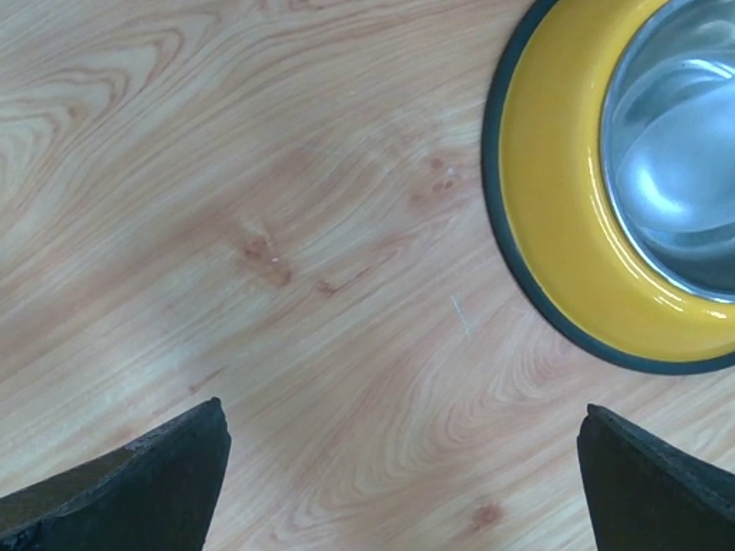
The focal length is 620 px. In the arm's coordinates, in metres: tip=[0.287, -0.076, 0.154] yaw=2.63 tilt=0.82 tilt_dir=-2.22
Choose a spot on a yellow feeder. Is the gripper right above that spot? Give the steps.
Yellow feeder: pixel (674, 303)
Going straight down, the gripper lands at: (355, 354)
Gap right in the picture ≈ 0.136 m
Gap up in the picture ≈ 0.027 m
Picture right, in the arm's axes = (cos(yaw), sin(yaw)) = (cos(2.63), sin(2.63)) = (-0.872, 0.490)
Picture up, in the arm's axes = (-sin(yaw), cos(yaw)) = (-0.490, -0.872)
Move = gap right * picture right + gap up * picture up = 0.136 * (-0.872, 0.490) + 0.027 * (-0.490, -0.872) = (-0.132, 0.043) m
Target = tip + move = (0.287, -0.076) + (-0.132, 0.043) = (0.155, -0.033) m
Length of the move = sqrt((-0.132)^2 + 0.043^2) = 0.139 m
Lined up (within 0.02 m)? 0.139 >= 0.02, so no
